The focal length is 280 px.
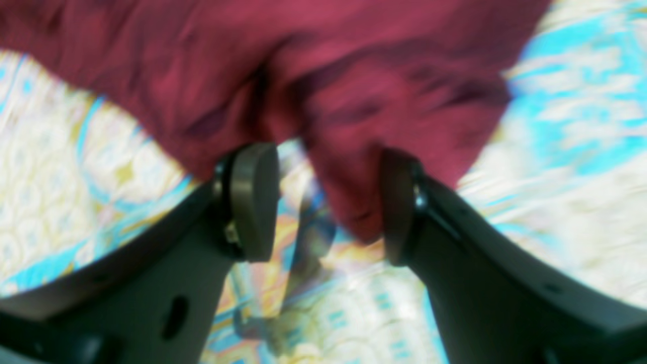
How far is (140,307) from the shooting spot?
0.184ft

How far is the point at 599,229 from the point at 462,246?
0.16 meters

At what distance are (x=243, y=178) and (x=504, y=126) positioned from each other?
0.16 m

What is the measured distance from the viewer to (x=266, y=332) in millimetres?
169

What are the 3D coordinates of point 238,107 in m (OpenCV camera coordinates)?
(-0.046, -0.041, 0.150)

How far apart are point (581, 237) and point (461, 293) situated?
0.15 meters

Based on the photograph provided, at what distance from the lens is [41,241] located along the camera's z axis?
0.613 ft

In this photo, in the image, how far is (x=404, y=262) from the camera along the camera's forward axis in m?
0.09

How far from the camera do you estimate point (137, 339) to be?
5.5cm

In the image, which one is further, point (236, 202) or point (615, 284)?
point (615, 284)

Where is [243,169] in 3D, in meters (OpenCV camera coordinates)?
(-0.025, -0.004, 0.085)

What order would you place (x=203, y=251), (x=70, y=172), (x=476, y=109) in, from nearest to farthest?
(x=203, y=251) → (x=476, y=109) → (x=70, y=172)

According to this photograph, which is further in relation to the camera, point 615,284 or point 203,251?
point 615,284

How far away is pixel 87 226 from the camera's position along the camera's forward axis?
185 millimetres

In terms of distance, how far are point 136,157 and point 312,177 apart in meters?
0.12

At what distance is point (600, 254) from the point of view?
0.520ft

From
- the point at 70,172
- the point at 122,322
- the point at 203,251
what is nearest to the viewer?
the point at 122,322

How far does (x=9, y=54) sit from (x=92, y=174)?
0.12m

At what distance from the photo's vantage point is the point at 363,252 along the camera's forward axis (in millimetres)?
169

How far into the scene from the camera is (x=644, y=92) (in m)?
0.16

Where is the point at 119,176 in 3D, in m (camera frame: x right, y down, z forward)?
(-0.140, -0.004, 0.189)

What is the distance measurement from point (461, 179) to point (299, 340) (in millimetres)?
137

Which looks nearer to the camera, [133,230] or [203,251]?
[203,251]
